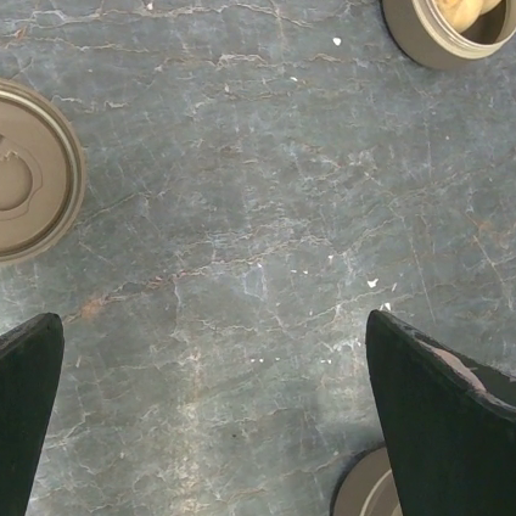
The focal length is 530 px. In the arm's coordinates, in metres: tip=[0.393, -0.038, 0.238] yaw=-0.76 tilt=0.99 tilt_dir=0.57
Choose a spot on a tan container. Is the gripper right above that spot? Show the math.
Tan container: at (431, 43)
Going straight down, the gripper lands at: (101, 306)
Gap right in the picture ≈ 0.255 m
Gap up in the picture ≈ 0.211 m
Picture right, in the arm's axes = (cos(yaw), sin(yaw)) = (cos(-0.76), sin(-0.76)) = (0.725, -0.689)
Picture up, in the arm's axes = (-sin(yaw), cos(yaw)) = (0.689, 0.725)
Move = gap right · picture right + gap up · picture up = 0.255 · (0.725, -0.689) + 0.211 · (0.689, 0.725) = (0.330, -0.023) m
Goal = tip + move = (0.393, -0.038) + (0.330, -0.023) = (0.723, -0.061) m
Length of the move = √(0.330² + (-0.023)²) = 0.331 m
Lined up (within 0.02 m)? 0.331 ≥ 0.02, so no
